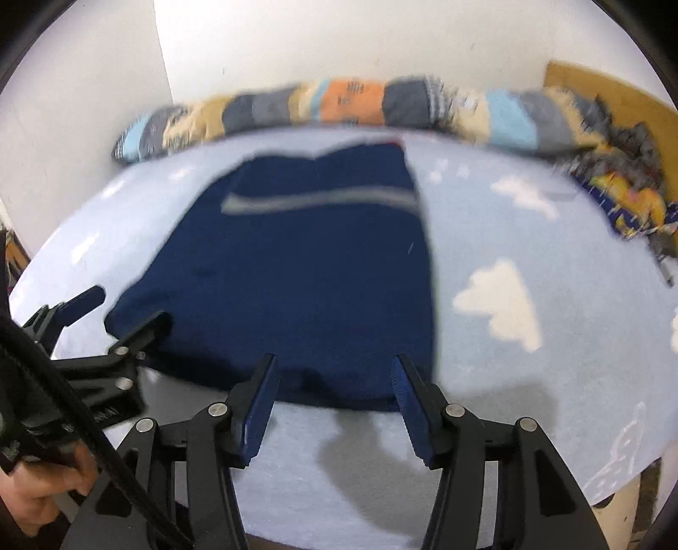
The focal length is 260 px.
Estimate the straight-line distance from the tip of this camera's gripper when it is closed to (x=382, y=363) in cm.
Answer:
3.7

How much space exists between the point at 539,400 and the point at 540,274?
0.467 ft

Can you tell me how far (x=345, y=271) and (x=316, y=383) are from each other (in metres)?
0.085

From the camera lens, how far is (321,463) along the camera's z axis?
140 millimetres

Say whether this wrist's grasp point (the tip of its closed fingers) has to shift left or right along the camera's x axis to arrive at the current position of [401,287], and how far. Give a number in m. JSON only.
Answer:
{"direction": "right", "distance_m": 0.048}

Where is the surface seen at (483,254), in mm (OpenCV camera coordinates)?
(156, -38, 240)

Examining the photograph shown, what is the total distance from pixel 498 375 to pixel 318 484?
148 millimetres

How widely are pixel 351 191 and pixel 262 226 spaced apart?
0.098m

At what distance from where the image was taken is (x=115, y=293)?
0.821 feet

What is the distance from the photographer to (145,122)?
0.646 metres

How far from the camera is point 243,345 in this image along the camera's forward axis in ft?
0.537

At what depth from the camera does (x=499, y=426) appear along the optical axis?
2.60 inches

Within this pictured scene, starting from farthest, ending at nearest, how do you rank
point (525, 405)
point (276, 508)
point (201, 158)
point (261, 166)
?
point (201, 158)
point (261, 166)
point (525, 405)
point (276, 508)

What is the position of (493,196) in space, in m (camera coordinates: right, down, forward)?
(0.238, -0.143, 0.322)

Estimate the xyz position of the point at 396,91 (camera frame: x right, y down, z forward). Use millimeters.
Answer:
(156, -506, 505)

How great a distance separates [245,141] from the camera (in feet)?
1.950

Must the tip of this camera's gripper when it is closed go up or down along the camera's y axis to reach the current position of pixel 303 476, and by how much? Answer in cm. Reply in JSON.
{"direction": "down", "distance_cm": 8.3}

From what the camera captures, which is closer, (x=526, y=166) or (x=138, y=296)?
(x=138, y=296)

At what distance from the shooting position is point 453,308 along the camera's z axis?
0.202 metres

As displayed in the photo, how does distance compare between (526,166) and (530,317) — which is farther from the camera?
(526,166)

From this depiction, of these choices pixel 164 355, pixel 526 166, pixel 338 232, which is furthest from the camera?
pixel 526 166

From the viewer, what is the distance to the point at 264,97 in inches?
22.63

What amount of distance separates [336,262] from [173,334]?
0.458 feet

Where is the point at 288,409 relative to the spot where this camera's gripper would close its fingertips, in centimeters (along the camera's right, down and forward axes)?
(-3.3, 4.6, 3.6)

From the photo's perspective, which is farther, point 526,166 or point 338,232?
point 526,166

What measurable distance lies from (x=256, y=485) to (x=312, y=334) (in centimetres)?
11.3

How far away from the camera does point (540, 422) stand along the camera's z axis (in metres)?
0.128
